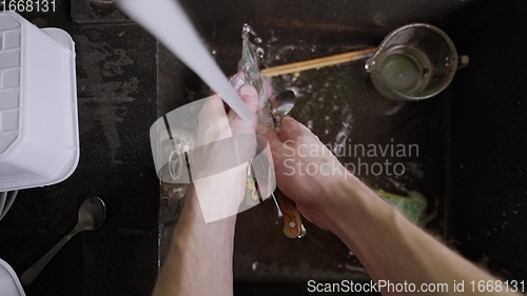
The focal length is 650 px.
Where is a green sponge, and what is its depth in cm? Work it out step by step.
Pixel: (404, 204)
Edges: (375, 191), (423, 214)
Span in the image = √((423 - 375)² + (214 - 191)²) = 53 px
Actual span ≈ 6.7 cm
Distance = focal length · actual span / span in the image = 650 · 6.7 / 53 = 82.2 cm
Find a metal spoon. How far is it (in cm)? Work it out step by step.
Pixel: (83, 223)
Edges: (22, 282), (103, 202)
Span in the image = √((103 - 22)² + (282 - 202)²) = 114 px
Actual span ≈ 12.4 cm
Distance = focal length · actual span / span in the image = 650 · 12.4 / 114 = 70.7 cm
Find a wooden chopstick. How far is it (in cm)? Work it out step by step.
Pixel: (318, 62)
Edges: (260, 73), (376, 50)
Span in the image = √((376 - 260)² + (73 - 50)²) = 118 px
Actual span ≈ 15.1 cm
Distance = focal length · actual span / span in the image = 650 · 15.1 / 118 = 83.2 cm
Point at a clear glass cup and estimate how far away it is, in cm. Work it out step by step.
Pixel: (414, 63)
Edges: (371, 76), (466, 56)
Span in the image = √((466 - 371)² + (76 - 56)²) = 97 px
Actual span ≈ 12.2 cm
Distance = focal length · actual span / span in the image = 650 · 12.2 / 97 = 81.8 cm
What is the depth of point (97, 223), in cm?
70.6
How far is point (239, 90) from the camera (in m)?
0.749
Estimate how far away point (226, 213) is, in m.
0.704
